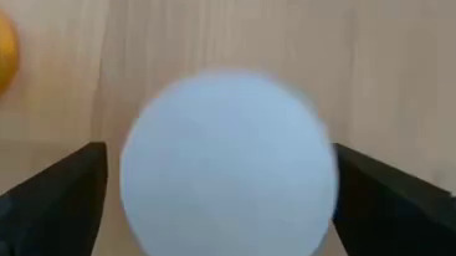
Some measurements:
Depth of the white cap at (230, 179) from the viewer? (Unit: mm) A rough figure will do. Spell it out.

Seventy-seven millimetres.

